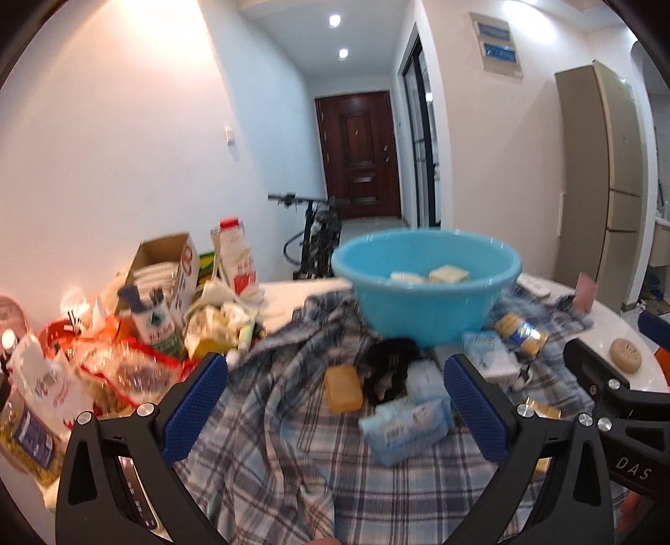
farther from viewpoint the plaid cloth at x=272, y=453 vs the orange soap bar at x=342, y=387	orange soap bar
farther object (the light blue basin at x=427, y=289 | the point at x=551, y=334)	point at x=551, y=334
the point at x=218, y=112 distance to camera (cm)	105
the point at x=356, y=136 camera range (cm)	355
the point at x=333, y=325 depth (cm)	40
